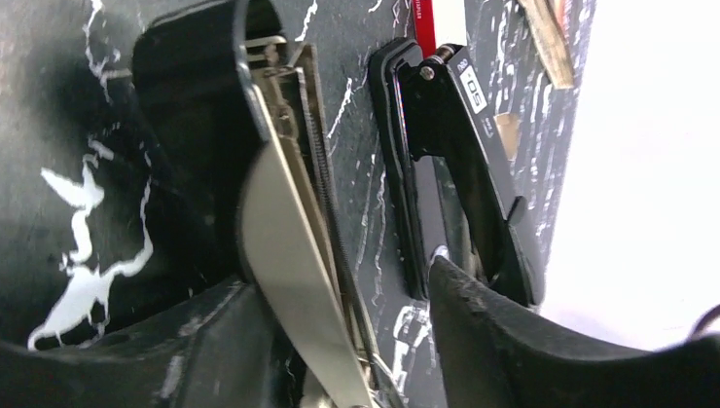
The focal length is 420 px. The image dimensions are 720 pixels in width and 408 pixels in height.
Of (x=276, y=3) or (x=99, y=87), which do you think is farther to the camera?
(x=276, y=3)

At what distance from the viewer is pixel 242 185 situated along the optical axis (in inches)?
3.76

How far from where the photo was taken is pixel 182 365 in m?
0.071

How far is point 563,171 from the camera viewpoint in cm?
67.0

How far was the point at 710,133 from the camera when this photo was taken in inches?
24.97

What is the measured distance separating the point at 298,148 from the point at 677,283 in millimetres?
762

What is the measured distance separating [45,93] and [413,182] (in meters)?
0.159

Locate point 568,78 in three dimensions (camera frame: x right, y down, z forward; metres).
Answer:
(0.236, -0.142, 0.477)

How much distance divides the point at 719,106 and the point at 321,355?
76.9cm

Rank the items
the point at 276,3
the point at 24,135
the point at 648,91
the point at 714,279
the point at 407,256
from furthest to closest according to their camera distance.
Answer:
the point at 648,91 → the point at 714,279 → the point at 407,256 → the point at 276,3 → the point at 24,135

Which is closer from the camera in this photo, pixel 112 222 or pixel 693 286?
pixel 112 222

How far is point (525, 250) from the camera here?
0.211 m

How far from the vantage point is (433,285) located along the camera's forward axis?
13.8 centimetres

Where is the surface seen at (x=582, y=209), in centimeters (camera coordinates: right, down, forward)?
(38.3, 1.0, 72.4)

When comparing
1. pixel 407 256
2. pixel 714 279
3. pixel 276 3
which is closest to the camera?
pixel 276 3

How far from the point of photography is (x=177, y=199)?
117 millimetres

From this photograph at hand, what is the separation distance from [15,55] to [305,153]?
0.199ft

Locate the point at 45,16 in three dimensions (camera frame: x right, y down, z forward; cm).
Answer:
(-6.5, -3.9, 8.6)

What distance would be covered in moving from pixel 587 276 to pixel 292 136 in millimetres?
753

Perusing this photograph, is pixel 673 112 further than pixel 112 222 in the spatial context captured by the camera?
Yes

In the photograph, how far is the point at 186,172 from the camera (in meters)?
0.094

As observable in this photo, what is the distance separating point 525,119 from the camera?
422 millimetres

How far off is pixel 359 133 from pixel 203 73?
0.360 ft
